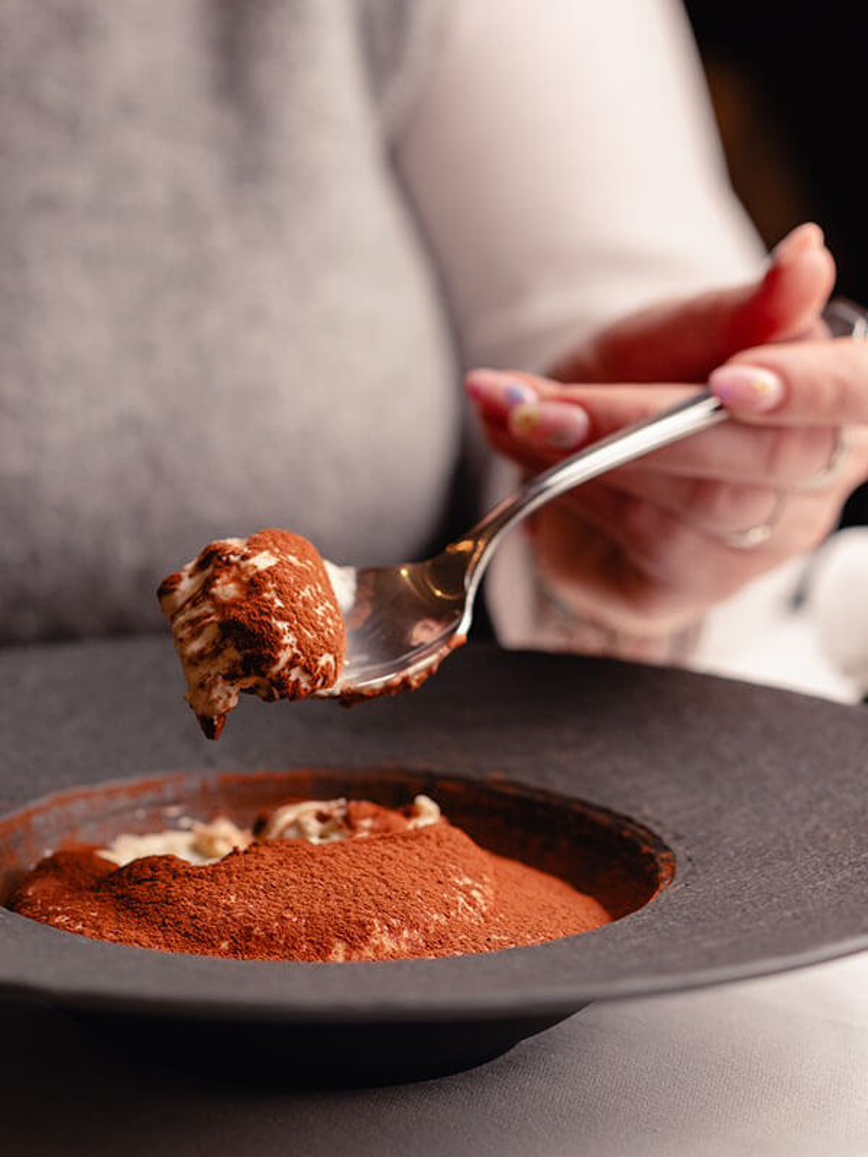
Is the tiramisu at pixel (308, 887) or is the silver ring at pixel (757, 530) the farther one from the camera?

The silver ring.

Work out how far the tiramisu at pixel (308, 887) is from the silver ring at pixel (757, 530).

About 20.1 centimetres.

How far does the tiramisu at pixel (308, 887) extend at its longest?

About 10.6 centimetres.

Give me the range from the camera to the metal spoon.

About 40.6 centimetres.

